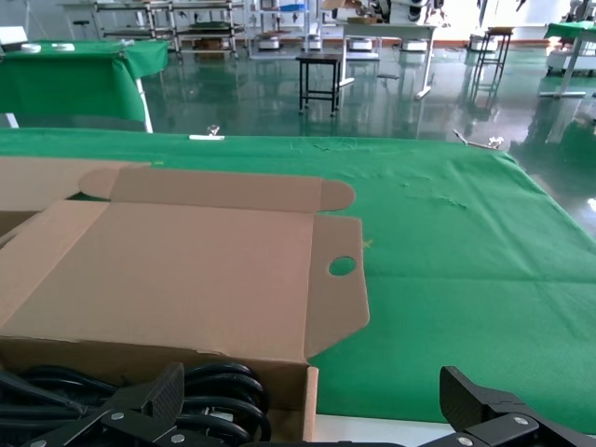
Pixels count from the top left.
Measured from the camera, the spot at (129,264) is 32.8 cm away.
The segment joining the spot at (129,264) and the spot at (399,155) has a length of 50.5 cm.
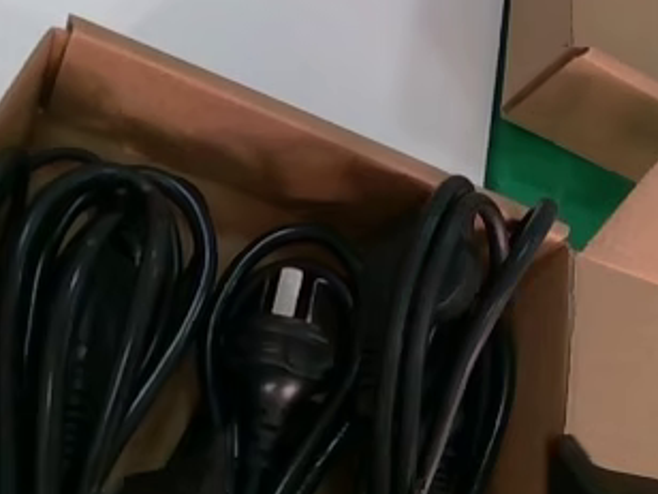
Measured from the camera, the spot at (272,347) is 24.3 cm away.
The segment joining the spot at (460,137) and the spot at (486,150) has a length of 1.3 cm.
